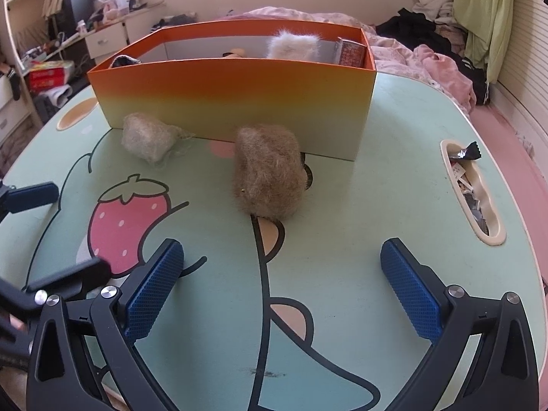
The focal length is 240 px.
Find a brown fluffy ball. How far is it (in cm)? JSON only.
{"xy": [269, 177], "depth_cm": 11.0}
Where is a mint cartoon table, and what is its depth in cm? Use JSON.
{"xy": [389, 189], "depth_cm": 14.4}
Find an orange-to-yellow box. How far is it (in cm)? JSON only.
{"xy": [236, 104], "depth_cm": 14.5}
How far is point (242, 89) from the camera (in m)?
0.135
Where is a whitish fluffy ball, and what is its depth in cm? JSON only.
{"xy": [148, 139], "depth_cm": 13.9}
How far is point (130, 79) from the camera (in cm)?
14.6
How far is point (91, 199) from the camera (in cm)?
13.8
